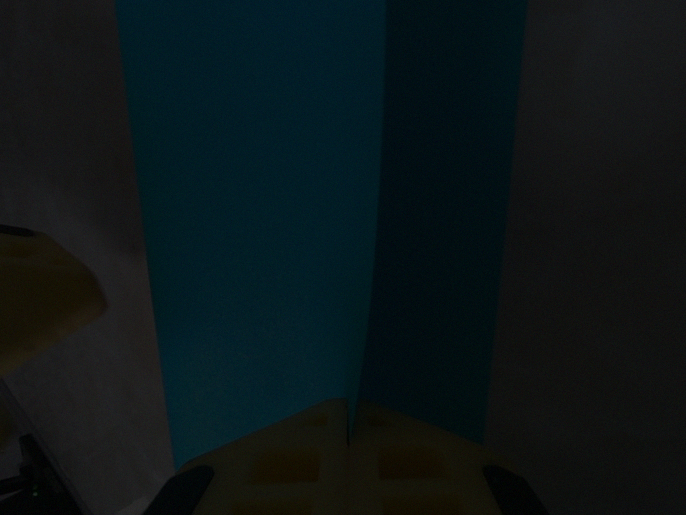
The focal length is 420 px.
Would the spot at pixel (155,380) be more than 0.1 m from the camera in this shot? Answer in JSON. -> {"estimate": true}
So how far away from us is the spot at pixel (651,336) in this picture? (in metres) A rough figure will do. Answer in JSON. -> {"estimate_m": 0.07}
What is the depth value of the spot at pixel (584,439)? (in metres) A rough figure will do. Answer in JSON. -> {"estimate_m": 0.07}
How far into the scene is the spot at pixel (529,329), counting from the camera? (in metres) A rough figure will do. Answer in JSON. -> {"estimate_m": 0.08}
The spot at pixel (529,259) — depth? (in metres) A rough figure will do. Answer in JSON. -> {"estimate_m": 0.08}
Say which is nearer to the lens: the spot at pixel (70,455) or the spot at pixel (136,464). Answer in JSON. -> {"estimate": "spot at pixel (136,464)"}
